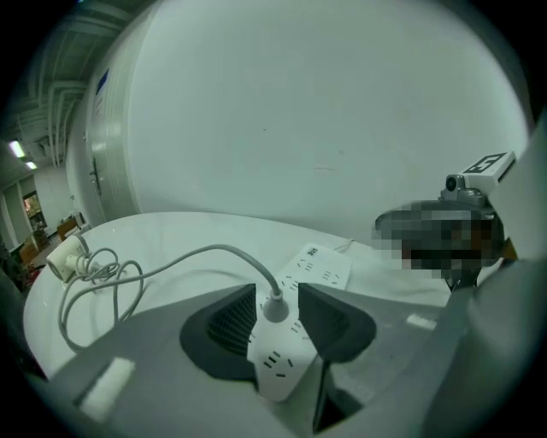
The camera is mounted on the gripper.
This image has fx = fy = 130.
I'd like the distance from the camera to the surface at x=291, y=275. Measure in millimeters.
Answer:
Close to 170 mm.
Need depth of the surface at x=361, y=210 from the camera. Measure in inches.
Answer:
Close to 13.1 in.
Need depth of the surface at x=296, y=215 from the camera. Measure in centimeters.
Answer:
Close to 37.3 cm.
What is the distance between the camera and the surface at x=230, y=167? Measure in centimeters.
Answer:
34.3 cm, roughly.
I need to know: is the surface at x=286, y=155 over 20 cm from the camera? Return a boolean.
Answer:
True
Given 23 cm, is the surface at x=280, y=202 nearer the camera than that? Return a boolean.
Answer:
False
